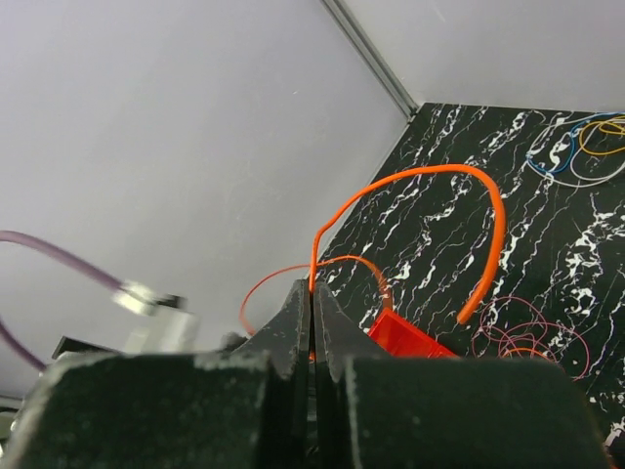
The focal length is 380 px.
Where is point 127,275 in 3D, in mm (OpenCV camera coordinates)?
(-386, 74, 778)

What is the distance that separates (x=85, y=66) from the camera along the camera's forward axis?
62.8 cm

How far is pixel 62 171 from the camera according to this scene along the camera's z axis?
659mm

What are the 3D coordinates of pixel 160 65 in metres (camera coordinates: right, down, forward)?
(-0.281, -0.312, 0.686)

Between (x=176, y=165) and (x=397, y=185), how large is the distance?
489 millimetres

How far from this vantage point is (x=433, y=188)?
82.4cm

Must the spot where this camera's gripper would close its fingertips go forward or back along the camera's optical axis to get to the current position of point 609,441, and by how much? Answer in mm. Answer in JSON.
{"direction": "forward", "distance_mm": 309}

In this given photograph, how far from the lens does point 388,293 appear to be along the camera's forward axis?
763mm

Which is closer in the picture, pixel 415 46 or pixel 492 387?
pixel 492 387

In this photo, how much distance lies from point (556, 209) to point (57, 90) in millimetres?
847

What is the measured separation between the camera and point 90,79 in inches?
25.10

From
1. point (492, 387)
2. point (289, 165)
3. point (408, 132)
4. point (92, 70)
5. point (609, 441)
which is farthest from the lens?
point (408, 132)

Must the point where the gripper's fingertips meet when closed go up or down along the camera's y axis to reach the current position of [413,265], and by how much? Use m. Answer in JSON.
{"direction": "down", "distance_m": 0.034}

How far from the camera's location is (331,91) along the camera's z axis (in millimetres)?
886

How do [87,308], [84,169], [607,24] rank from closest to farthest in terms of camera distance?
[607,24]
[84,169]
[87,308]

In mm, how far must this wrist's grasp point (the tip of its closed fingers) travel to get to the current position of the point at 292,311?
41

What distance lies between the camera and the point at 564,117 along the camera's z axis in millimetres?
701

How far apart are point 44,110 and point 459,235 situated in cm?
75.4

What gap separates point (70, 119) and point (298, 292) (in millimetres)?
694

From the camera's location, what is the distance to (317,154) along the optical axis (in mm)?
923

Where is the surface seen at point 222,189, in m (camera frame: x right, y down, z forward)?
(-0.203, -0.107, 0.825)

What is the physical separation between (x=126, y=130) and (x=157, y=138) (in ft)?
0.180

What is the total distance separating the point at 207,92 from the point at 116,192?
260mm

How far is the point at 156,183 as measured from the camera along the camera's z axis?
749mm

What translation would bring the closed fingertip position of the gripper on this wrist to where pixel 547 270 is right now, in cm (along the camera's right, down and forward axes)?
(36.5, 3.0, 44.7)

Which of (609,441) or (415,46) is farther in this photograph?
(415,46)

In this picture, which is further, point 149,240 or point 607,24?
point 149,240
